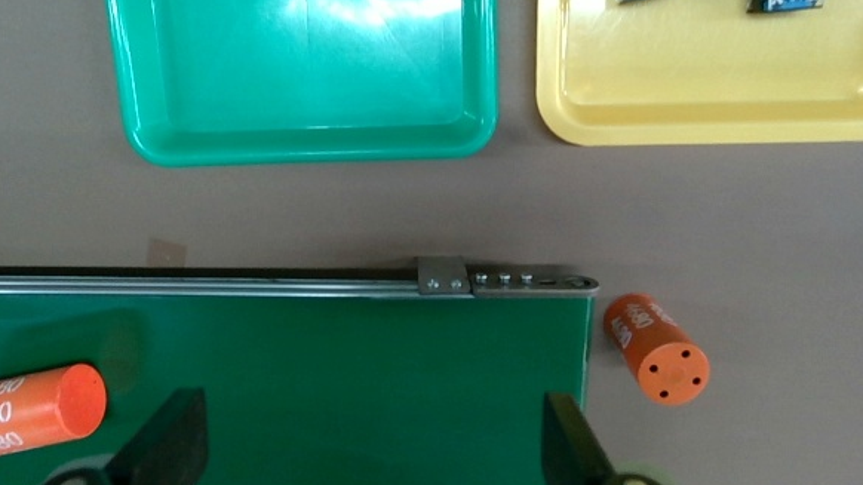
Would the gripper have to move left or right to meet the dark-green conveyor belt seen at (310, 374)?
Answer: Left
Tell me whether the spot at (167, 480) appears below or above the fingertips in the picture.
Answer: Below
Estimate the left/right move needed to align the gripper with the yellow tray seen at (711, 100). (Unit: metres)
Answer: Right by 0.217 metres
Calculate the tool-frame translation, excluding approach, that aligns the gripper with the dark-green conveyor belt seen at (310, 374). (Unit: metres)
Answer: Left by 0.057 metres and down by 0.080 metres
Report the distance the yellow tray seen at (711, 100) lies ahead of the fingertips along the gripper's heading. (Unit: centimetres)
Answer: 24.4 centimetres
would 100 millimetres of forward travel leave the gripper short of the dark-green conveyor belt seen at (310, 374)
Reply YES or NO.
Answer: YES
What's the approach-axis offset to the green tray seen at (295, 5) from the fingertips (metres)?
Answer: 0.244 metres
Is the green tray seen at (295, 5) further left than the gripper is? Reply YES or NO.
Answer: YES
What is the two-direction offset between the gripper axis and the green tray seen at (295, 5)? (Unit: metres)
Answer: Left by 0.069 metres and up by 0.163 metres
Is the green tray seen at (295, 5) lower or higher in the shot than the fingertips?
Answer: Higher
